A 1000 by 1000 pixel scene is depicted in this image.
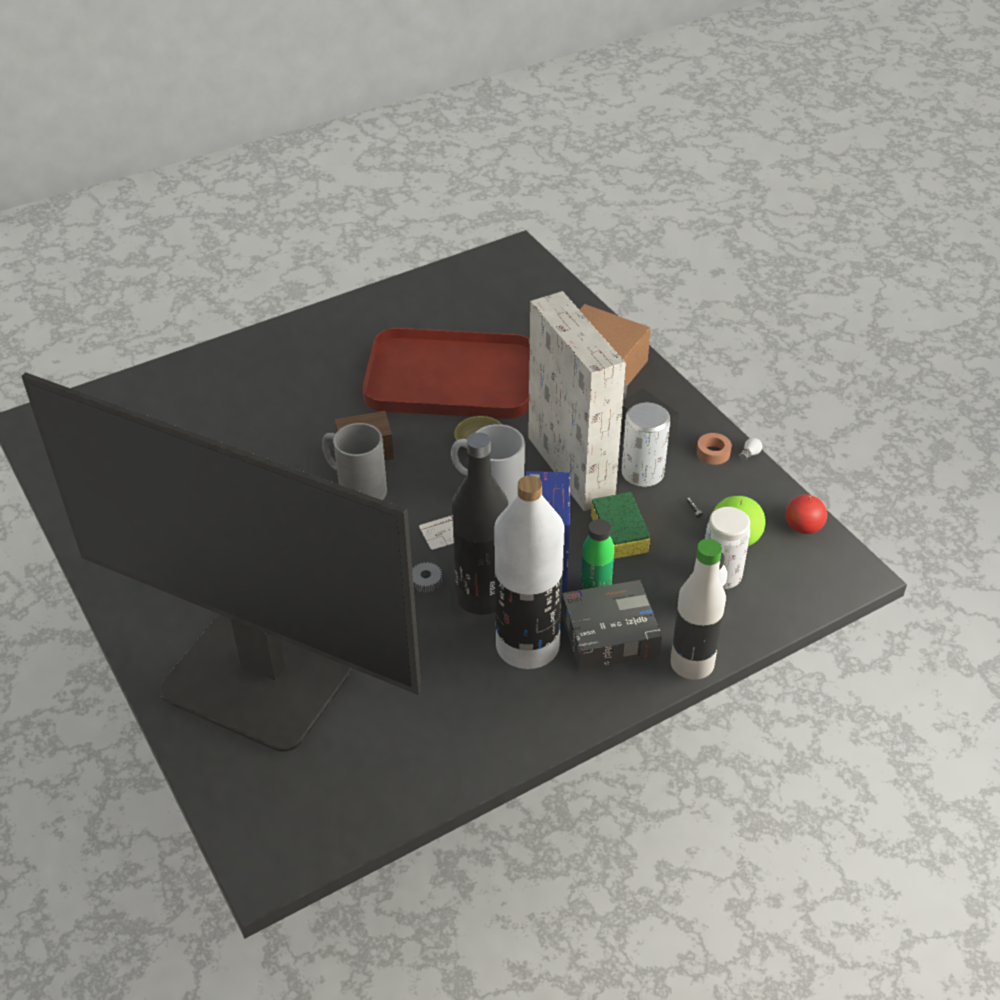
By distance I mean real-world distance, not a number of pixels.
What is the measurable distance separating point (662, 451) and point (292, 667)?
64.4cm

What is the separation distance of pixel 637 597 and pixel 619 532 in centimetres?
13.2

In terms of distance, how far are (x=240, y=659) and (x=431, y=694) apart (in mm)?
263

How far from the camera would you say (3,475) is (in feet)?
10.13

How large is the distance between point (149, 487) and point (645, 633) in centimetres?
68.2

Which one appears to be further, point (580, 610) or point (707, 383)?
point (707, 383)

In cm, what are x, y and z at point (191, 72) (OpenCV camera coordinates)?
(-87.8, -121.6, 386.6)

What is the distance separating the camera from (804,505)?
78.69 inches

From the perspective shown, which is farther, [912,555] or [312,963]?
[912,555]

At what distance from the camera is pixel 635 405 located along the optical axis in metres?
2.06

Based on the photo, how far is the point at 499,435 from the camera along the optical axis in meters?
2.06

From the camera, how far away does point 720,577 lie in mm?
1864

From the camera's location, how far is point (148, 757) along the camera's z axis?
8.358 ft

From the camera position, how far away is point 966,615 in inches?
109.40

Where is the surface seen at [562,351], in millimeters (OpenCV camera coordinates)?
(89, -212, 1942)

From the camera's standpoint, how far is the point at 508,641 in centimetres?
182.9

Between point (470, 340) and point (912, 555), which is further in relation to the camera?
point (912, 555)
